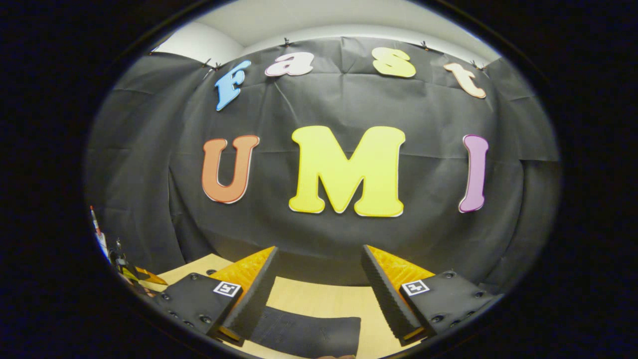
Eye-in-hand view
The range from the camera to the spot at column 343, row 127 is 477 mm.
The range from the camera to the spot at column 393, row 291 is 64 mm.
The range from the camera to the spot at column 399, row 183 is 433 mm.
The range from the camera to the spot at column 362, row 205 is 454 mm.
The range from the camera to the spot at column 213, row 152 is 578 mm.
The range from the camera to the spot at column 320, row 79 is 504 mm.
